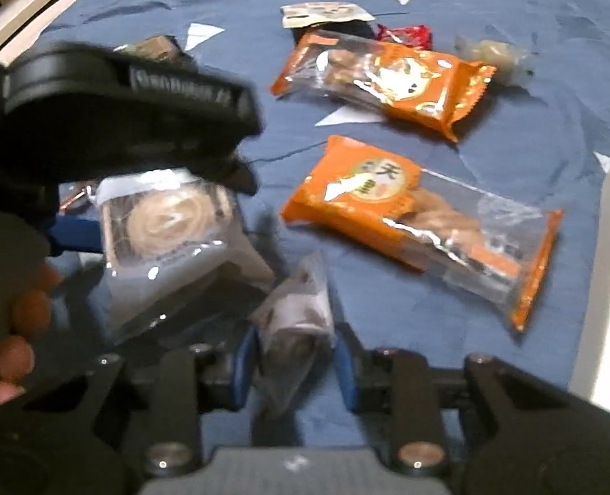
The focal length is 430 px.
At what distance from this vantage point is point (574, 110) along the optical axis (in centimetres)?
22.1

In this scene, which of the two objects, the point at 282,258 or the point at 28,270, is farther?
the point at 282,258

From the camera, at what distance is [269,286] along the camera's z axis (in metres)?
0.204

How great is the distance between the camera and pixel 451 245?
0.572 feet

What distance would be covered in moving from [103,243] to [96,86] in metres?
0.127

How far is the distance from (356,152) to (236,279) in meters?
0.087

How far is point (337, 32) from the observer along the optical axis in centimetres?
27.9

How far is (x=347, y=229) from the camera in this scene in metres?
0.202

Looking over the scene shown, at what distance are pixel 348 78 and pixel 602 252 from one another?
179 millimetres

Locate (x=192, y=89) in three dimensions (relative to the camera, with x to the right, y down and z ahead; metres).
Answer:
(-0.035, -0.049, 0.123)

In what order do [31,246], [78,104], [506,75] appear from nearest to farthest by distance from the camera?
1. [78,104]
2. [31,246]
3. [506,75]

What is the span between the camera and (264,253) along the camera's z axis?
217 mm

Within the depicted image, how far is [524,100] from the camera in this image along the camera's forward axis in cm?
23.4

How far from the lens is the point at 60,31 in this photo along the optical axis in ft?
1.254

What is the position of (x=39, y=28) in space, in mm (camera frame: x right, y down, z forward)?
(-351, -287, 424)

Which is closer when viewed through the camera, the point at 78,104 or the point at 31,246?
the point at 78,104

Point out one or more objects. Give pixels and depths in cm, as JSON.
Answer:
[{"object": "small grey wrapper", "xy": [296, 321], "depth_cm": 13.0}]

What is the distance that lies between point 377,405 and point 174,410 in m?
0.047
